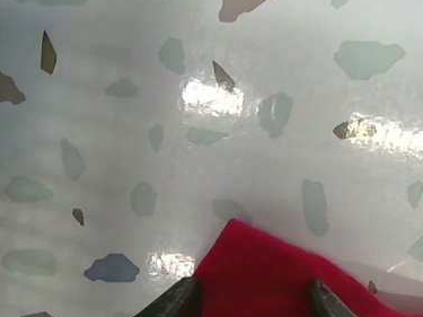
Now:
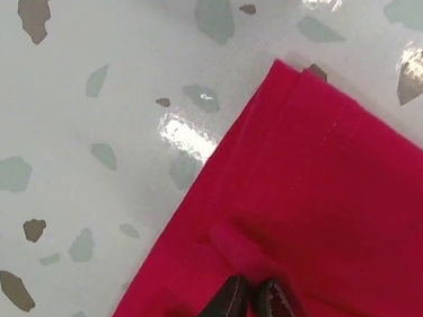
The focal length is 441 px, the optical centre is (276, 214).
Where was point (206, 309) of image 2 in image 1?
on the gripper
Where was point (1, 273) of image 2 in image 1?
out of view
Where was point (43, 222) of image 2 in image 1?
out of view
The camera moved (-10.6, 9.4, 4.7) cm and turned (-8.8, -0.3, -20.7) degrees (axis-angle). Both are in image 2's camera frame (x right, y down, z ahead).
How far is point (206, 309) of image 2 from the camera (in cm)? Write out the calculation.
Match in image 1: it moves with the camera, so can't triangulate
Depth by eye: about 11.1 cm
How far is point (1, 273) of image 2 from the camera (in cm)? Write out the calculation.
Match in image 1: out of view, so can't triangulate
Depth by eye: about 18.8 cm
